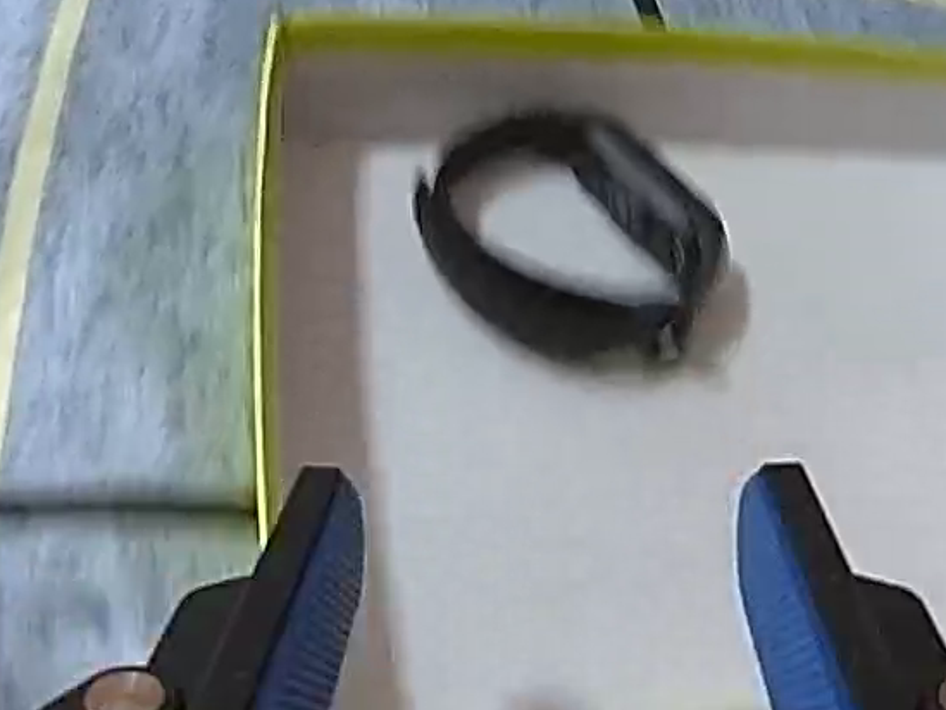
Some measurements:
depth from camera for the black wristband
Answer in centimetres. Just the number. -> 22.7
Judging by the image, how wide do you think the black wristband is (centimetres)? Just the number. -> 6.5
